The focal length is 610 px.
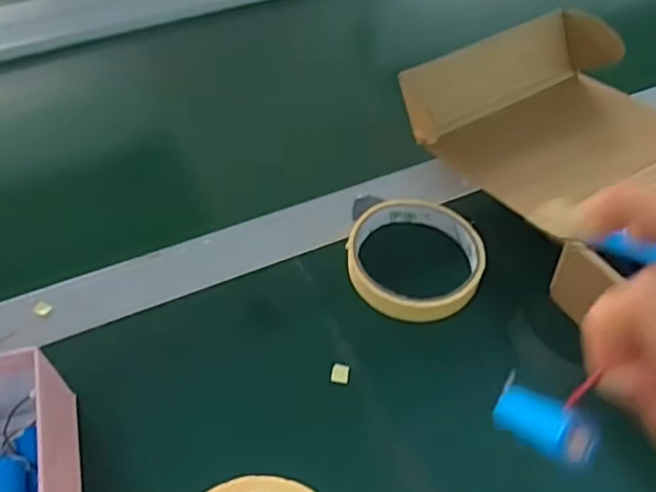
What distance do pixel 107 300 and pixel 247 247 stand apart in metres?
0.096

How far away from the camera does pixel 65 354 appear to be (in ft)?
1.198

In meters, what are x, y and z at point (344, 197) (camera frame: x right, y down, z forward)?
(0.012, -0.035, 0.441)

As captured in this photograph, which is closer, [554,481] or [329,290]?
[554,481]

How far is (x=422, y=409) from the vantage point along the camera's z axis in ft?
1.087

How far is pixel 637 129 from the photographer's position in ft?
1.374

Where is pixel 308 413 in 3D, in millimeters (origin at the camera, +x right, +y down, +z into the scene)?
(-11, 92, 332)

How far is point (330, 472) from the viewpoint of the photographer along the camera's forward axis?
31.0 cm

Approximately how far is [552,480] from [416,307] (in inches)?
4.52

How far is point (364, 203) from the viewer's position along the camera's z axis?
1.435 ft

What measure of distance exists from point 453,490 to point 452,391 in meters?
0.051

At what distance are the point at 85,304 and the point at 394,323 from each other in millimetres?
196

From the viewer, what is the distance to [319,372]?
35.1 centimetres

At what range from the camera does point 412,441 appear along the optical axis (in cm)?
32.2

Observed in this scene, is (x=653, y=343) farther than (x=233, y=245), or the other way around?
(x=233, y=245)

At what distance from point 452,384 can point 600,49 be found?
0.295m

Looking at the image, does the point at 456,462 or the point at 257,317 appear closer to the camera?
the point at 456,462

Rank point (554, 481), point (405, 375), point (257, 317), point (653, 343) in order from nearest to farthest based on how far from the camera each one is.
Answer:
point (653, 343), point (554, 481), point (405, 375), point (257, 317)

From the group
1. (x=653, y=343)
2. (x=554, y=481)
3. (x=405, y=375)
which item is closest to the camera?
(x=653, y=343)

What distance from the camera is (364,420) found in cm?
33.1

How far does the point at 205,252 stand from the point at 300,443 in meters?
0.151

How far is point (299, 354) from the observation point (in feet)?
1.179

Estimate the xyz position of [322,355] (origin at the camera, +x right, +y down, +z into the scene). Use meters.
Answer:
(-0.003, 0.065, 0.359)
